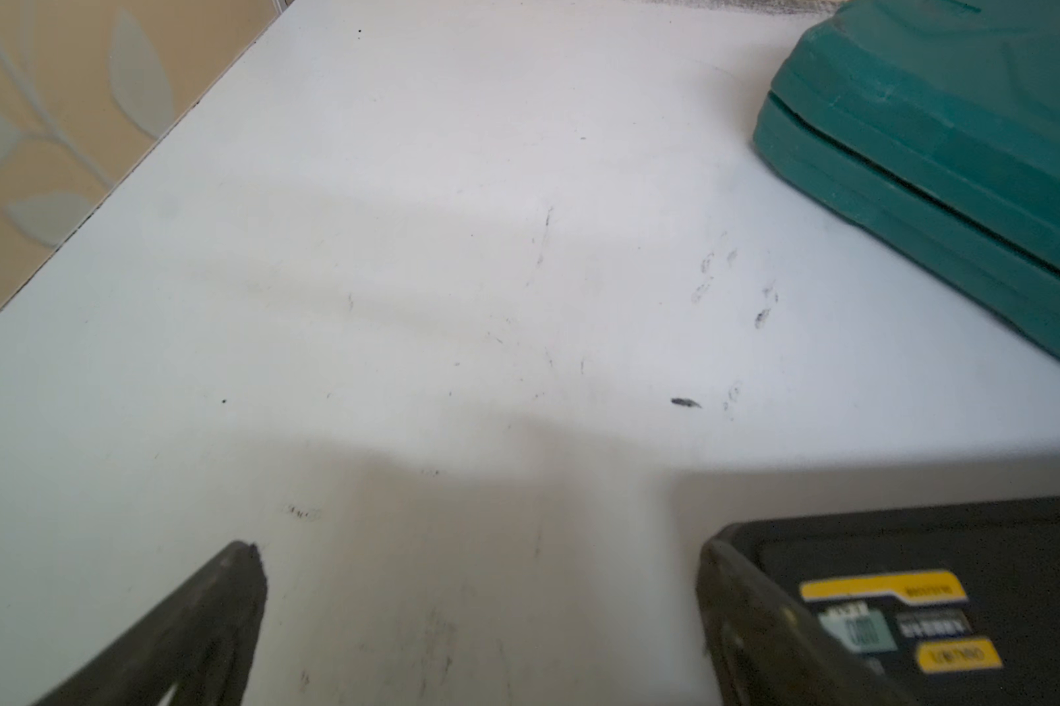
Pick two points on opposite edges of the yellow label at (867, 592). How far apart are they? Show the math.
Actual size ~ 3.8 cm
Edge pixels: (802, 597), (960, 585)
Apparent size = sqrt((960 - 802)**2 + (597 - 585)**2) = 158 px
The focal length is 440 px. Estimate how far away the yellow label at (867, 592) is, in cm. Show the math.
Distance = focal length * actual size / apparent size = 440 * 3.8 / 158 = 10.6 cm
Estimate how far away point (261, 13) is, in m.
0.384
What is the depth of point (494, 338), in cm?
17.4
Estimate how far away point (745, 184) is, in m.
0.215
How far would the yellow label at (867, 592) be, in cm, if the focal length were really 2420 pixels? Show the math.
Distance = focal length * actual size / apparent size = 2420 * 3.8 / 158 = 58.2 cm
